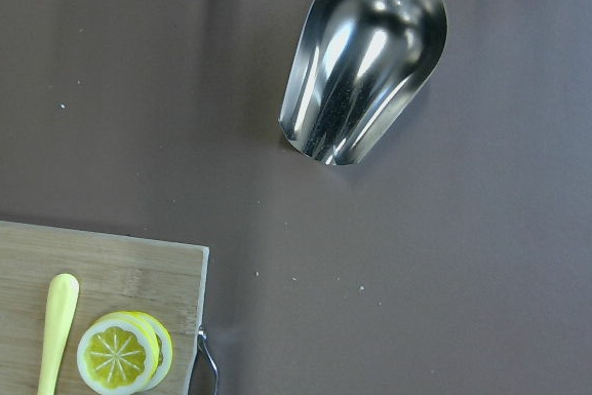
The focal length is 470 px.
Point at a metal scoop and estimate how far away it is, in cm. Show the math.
Location: (370, 47)
Opposite edges: (312, 5), (434, 66)
Span in pixels = sqrt((434 - 312)^2 + (66 - 5)^2) = 136 px
Real span: about 9.5 cm
Depth = focal length * real span / span in pixels = 470 * 9.5 / 136 = 32.8 cm
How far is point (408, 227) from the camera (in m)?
0.36
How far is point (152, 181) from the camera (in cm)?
38.0
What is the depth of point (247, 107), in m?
0.38
